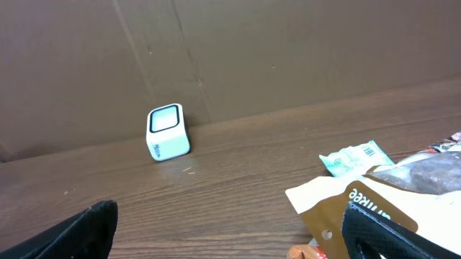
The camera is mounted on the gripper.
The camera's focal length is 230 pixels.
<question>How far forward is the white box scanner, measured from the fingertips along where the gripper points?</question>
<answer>around 0.395 m</answer>
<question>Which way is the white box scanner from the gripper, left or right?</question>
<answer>left</answer>
